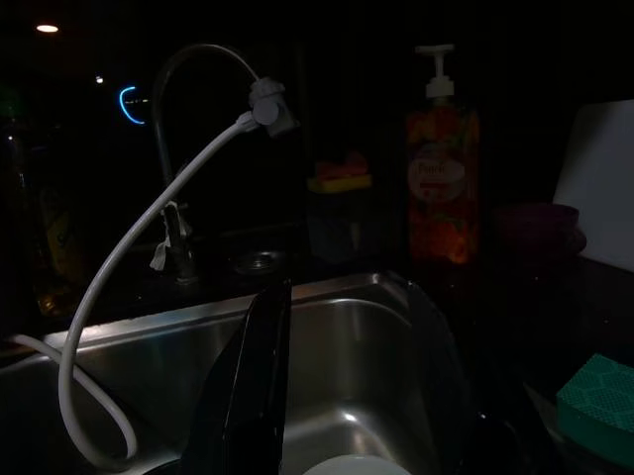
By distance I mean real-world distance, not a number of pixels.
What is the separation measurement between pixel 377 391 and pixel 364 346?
5.5 centimetres

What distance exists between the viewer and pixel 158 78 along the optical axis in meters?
0.447

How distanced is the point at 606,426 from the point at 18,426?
533 mm

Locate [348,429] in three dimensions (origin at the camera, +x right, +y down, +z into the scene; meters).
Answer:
(0.042, 0.243, 0.484)

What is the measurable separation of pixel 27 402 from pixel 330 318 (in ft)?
1.135

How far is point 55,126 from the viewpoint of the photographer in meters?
0.503

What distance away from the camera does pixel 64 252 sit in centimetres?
46.8

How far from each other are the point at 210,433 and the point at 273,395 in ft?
0.038

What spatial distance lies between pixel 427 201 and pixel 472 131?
9.6 centimetres

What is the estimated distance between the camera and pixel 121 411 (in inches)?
17.18

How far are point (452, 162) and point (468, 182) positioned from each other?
0.031 metres

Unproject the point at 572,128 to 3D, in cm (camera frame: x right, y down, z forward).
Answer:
(34.9, -14.2, 52.9)

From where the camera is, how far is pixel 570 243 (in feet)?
1.457

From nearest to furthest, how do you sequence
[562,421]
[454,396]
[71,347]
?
1. [454,396]
2. [562,421]
3. [71,347]

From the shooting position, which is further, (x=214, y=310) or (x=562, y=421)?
(x=214, y=310)

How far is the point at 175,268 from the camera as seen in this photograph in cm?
53.9

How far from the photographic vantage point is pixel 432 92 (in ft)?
1.545

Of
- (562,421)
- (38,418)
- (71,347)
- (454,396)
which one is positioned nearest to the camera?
(454,396)

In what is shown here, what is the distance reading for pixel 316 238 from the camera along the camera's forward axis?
1.860ft

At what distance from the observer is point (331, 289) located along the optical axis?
51.6cm

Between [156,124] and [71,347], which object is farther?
[156,124]

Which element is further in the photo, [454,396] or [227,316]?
[227,316]

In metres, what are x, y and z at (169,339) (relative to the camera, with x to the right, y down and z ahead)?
(-0.171, 0.127, 0.466)
